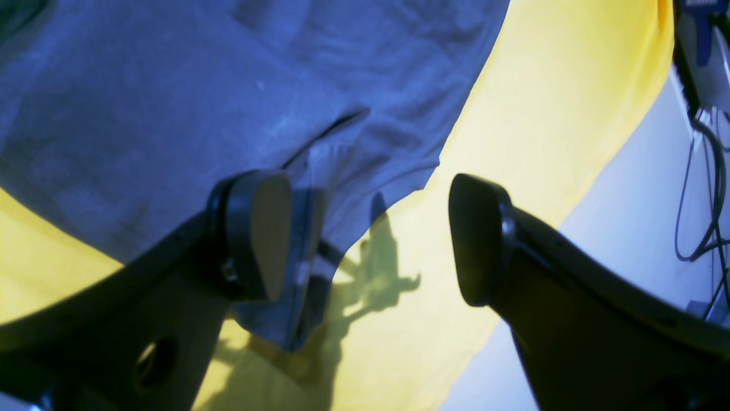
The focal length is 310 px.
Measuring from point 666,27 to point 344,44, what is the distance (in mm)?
374

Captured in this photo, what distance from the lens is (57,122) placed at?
147mm

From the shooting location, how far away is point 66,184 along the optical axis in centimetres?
15.5

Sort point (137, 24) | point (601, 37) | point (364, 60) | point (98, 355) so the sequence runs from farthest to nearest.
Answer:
point (601, 37) → point (364, 60) → point (137, 24) → point (98, 355)

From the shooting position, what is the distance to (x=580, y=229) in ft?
1.153

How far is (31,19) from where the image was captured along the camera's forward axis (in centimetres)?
14.1

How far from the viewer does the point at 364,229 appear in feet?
0.779

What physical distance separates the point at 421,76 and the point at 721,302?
0.762 meters

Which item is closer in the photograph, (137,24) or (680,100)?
(137,24)

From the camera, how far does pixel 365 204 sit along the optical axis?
9.17 inches

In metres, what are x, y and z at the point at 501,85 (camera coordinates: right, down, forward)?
(0.115, -0.103, 0.265)

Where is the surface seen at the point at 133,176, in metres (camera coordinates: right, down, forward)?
(-0.125, -0.016, 0.168)

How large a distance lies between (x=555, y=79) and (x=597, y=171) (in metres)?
0.124

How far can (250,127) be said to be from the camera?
0.183m

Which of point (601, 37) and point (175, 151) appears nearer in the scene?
point (175, 151)

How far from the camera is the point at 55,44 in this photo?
0.465 feet

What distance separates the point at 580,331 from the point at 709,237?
687 millimetres

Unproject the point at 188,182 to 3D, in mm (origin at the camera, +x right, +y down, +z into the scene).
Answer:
(-102, -13, 180)

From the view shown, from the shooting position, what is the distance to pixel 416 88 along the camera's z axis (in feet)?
0.758

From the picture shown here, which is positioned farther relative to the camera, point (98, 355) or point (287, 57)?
point (287, 57)

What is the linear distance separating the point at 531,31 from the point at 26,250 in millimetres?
379

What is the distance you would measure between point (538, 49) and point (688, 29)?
229mm

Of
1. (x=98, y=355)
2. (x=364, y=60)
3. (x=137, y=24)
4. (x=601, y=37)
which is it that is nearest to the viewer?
(x=98, y=355)
